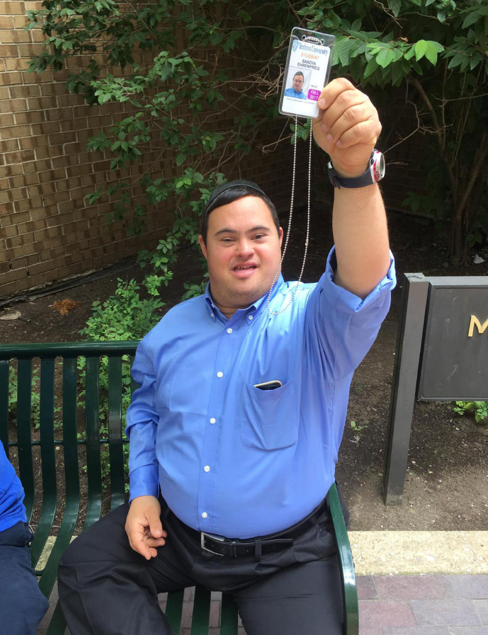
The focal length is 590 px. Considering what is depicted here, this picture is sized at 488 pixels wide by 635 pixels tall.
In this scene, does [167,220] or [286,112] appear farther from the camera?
[167,220]

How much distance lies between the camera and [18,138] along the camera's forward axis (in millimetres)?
5094

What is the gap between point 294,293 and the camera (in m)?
1.97

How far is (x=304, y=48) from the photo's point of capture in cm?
139

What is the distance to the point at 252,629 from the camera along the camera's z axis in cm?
178

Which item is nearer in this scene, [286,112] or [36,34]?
[286,112]

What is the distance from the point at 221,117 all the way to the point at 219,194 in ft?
15.9

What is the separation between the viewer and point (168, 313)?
2.17 m

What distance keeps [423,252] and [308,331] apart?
492cm

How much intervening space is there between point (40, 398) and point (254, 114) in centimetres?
344

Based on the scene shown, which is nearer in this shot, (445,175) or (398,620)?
(398,620)

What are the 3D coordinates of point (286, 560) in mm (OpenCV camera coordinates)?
(134, 758, 1833)

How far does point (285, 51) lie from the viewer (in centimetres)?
408

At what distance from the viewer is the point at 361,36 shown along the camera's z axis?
121 inches

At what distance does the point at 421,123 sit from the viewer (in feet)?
19.0

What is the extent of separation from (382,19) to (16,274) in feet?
12.4

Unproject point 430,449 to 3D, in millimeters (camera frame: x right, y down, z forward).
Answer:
(1118, 791, 3516)

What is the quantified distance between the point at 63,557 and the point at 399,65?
8.94 feet

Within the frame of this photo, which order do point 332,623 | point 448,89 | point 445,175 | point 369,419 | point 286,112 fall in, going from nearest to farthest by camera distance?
1. point 286,112
2. point 332,623
3. point 369,419
4. point 448,89
5. point 445,175

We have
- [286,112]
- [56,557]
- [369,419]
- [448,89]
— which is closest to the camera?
[286,112]

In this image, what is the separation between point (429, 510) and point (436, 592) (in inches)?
24.7

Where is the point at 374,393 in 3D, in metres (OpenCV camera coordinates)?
(0.91, 0.53, 4.12)

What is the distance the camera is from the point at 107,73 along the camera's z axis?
555 centimetres
